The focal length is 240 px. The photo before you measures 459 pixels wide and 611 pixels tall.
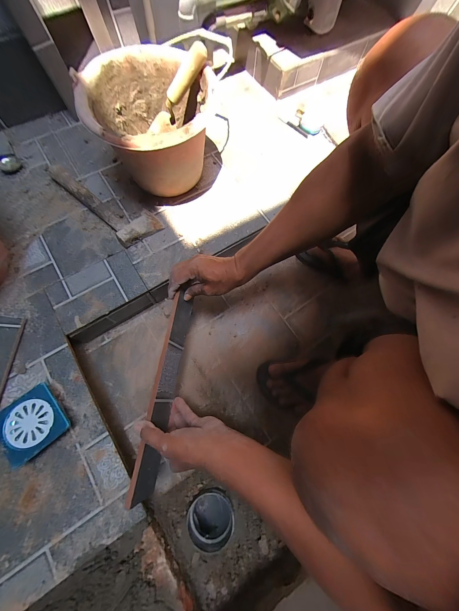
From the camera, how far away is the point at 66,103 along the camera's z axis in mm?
688

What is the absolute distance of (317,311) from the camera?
0.64 meters

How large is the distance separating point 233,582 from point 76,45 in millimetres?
1344

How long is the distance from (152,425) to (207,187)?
23.22 inches

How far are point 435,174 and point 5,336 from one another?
71.5 centimetres

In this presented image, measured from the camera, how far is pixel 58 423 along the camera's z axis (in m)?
0.42

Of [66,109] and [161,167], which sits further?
[66,109]

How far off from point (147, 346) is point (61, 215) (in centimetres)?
39.6

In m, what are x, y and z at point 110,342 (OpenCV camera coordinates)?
(-0.291, 0.091, 0.581)

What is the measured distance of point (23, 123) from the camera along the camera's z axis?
68.6cm

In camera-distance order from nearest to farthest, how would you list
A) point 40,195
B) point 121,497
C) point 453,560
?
point 453,560, point 121,497, point 40,195

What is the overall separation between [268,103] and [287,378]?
0.88 meters

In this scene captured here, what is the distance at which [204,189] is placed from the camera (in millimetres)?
648

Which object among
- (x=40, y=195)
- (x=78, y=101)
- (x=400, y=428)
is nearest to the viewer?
(x=400, y=428)

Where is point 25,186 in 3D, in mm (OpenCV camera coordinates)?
(-536, -312, 624)

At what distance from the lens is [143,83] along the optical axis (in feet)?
1.85

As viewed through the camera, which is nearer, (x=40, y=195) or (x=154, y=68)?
(x=154, y=68)

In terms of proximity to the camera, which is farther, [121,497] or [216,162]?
[216,162]

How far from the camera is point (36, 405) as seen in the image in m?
0.43

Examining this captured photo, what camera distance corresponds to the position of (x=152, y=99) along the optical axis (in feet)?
1.94

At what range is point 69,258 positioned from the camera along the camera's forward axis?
564mm

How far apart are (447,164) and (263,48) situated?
0.93 meters

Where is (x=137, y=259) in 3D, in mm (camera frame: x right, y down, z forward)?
(-221, -111, 570)
